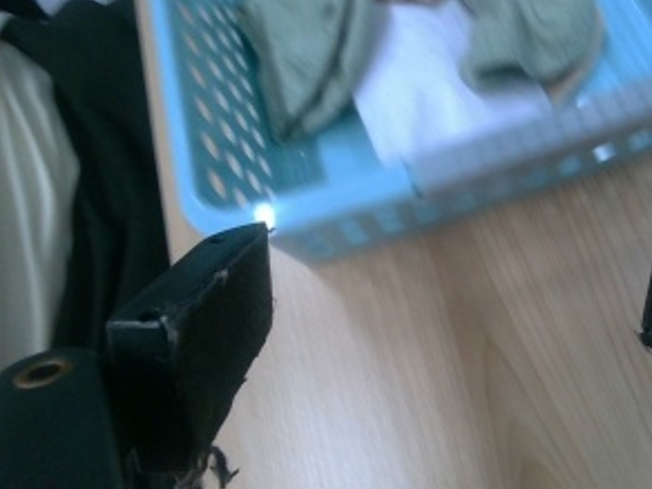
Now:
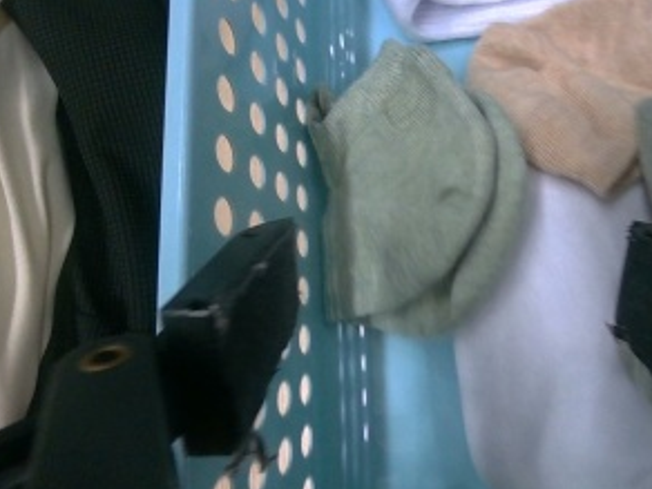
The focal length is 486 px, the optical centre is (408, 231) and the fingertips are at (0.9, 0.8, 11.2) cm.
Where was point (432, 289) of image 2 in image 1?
[330, 69]
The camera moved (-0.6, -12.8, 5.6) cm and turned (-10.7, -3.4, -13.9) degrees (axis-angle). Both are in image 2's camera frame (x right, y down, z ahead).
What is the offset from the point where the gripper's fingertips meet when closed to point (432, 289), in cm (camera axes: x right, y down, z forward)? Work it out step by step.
Match in image 1: (330, 69)
Lens distortion: small
Corrected for the turn = (330, 69) rotated by (10.7, 3.4, 13.9) degrees = (410, -50)
Disparity in y = -50 - 289 = -339 px
Pixels from centre = -50 - 231 = -281 px
Depth = (focal length * move down - pixels from centre * move ahead) / disparity = (486 * (-12.8) - (-281) * 5.6) / (-339) = (-6220.8 - (-1573.6)) / (-339) = -4647.2 / (-339) = 13.7 cm
Right of the camera = (x - centre x) * depth / focal length = (432 - 408) * 13.7 / 486 = 0.7 cm
Down from the camera = (y - centre y) * depth / focal length = (289 - 231) * 13.7 / 486 = 1.6 cm
Offset = (right, down, depth) - fingertips = (0.7, 1.6, 13.7) - (0.9, 0.8, 11.2) = (-0.2, 0.8, 2.5) cm
Between the fingers? no
